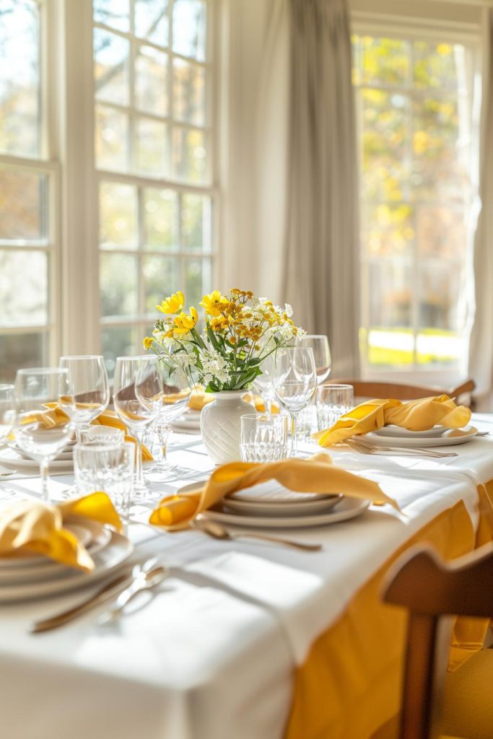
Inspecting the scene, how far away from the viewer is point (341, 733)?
3.10 ft

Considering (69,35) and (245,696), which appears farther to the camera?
(69,35)

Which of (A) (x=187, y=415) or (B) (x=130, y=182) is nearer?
(A) (x=187, y=415)

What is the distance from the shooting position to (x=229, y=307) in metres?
1.57

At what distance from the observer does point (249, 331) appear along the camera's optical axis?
5.13ft

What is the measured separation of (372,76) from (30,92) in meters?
2.15

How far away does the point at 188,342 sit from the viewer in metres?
1.60

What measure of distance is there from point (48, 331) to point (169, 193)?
1002 mm

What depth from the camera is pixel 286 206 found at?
13.7ft

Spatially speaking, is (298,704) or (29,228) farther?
(29,228)

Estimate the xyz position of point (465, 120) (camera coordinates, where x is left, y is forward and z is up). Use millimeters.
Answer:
(-1298, 4785, 1480)

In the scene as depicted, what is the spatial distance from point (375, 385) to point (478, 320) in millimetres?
2107

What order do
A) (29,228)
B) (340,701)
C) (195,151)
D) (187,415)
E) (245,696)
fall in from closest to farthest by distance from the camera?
1. (245,696)
2. (340,701)
3. (187,415)
4. (29,228)
5. (195,151)

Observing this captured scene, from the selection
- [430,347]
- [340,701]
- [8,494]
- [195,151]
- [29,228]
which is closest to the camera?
[340,701]

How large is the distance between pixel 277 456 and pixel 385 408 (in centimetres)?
47

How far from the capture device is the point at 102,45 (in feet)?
11.3

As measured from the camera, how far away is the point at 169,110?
386 cm

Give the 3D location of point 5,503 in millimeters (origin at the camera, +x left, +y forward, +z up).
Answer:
(394, 1319, -219)

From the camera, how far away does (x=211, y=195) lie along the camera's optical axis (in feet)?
13.6

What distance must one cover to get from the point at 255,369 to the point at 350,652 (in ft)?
2.45

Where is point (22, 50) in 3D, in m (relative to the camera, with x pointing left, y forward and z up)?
(0.88, 3.16, 1.25)

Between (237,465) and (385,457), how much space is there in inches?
20.9

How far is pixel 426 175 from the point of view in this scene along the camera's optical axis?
15.7 ft
